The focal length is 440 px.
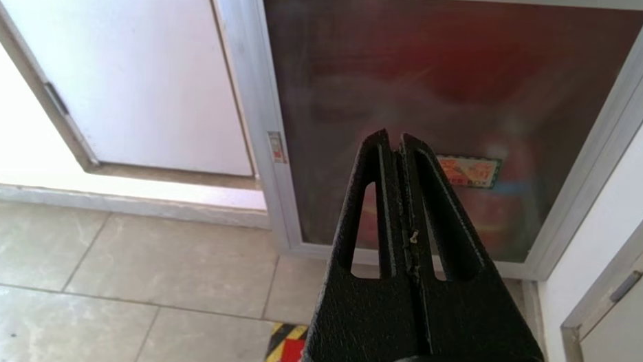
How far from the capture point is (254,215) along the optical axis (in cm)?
144.2

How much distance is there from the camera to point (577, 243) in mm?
962

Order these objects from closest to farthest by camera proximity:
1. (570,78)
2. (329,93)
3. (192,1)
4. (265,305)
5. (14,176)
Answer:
(570,78) → (329,93) → (192,1) → (265,305) → (14,176)

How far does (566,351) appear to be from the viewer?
3.233 feet

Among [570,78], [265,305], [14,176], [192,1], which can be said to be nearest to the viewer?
[570,78]

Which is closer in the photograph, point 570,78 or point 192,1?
point 570,78

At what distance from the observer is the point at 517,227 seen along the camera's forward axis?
0.99 m

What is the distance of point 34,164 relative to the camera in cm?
146.1

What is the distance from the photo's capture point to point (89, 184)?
149.5 cm

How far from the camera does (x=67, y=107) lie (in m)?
1.28

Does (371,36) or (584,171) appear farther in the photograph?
(584,171)

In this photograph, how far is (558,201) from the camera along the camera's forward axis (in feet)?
2.94

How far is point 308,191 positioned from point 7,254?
1.07 m

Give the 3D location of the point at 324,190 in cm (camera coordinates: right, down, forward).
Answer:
(1.0, 2.0, 100.9)

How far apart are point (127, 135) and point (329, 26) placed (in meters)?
0.85

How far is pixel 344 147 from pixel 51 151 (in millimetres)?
982

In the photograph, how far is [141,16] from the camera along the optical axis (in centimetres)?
100.7

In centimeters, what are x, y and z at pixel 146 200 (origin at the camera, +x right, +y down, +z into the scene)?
(-56.3, 5.9, 149.4)

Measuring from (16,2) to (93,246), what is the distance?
75.3 centimetres

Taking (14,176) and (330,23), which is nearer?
(330,23)

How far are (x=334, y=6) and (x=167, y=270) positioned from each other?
1036 mm

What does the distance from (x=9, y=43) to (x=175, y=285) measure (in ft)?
2.51

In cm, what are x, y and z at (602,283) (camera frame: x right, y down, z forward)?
(55.6, 20.3, 84.7)
